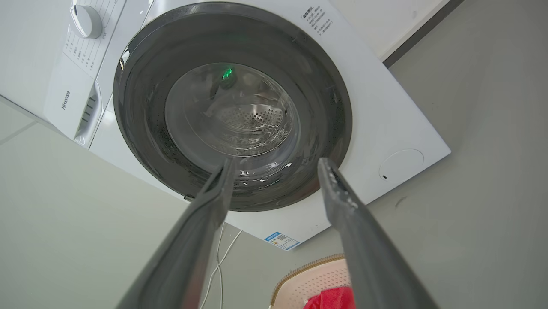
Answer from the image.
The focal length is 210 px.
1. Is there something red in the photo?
Yes, there is something red in the basket at the bottom edge.
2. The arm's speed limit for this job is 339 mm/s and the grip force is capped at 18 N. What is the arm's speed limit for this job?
339 mm/s
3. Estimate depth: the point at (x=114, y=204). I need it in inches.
44.9 inches
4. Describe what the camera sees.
A white front-loading washing machine with a dark round door fills much of the view and appears tilted. Two gripper fingers reach in from the bottom, and a light pinkish basket holding something red sits near the bottom edge. The wall and floor around the machine are plain and greyish.
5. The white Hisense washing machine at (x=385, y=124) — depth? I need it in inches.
18.6 inches
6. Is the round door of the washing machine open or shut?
The round door is shut.
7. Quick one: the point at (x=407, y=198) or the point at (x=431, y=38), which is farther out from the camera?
the point at (x=431, y=38)
